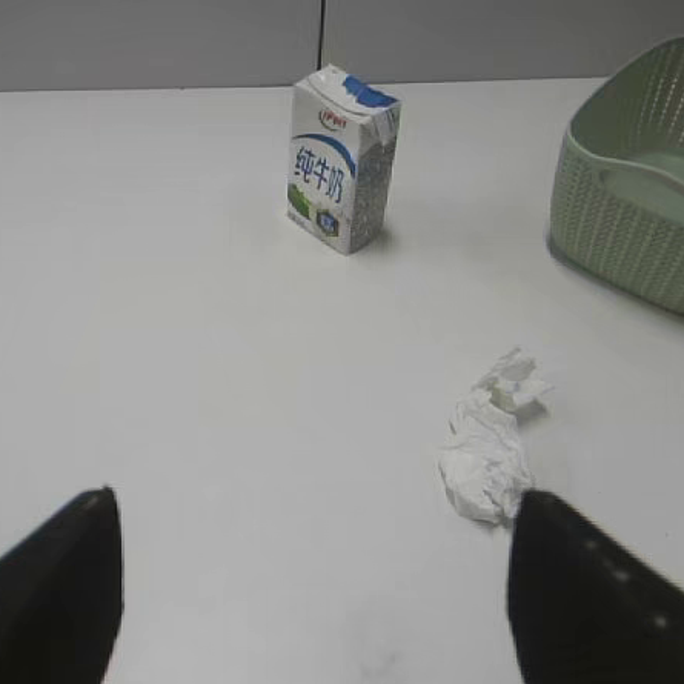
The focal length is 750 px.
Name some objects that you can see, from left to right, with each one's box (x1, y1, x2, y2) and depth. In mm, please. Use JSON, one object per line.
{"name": "milk carton", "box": [287, 65, 401, 254], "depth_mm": 469}
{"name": "crumpled white tissue", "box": [440, 347, 552, 524], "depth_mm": 409}

